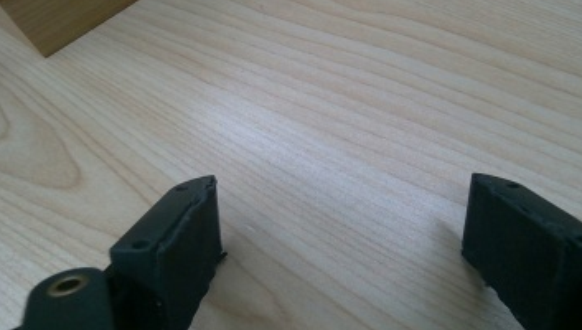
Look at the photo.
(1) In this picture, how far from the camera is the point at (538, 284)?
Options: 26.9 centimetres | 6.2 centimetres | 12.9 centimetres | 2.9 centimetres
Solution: 6.2 centimetres
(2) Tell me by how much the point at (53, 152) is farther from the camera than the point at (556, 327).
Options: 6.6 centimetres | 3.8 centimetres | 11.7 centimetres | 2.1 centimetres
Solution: 6.6 centimetres
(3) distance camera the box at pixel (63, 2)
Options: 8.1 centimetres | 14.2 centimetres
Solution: 14.2 centimetres
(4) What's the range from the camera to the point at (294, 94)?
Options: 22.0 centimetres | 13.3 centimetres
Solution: 13.3 centimetres
